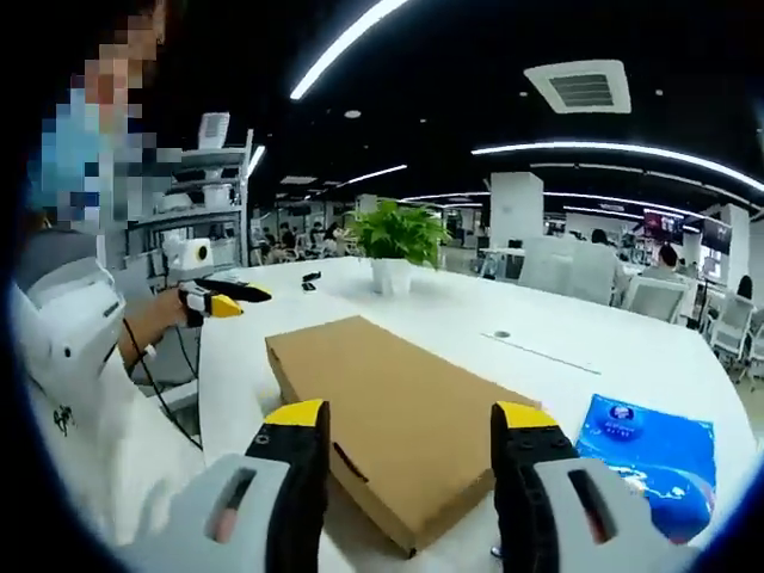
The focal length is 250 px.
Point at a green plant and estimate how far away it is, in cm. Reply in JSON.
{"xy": [394, 232], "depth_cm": 79.8}
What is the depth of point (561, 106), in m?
1.714
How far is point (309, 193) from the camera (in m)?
5.330
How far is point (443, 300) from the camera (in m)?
0.839
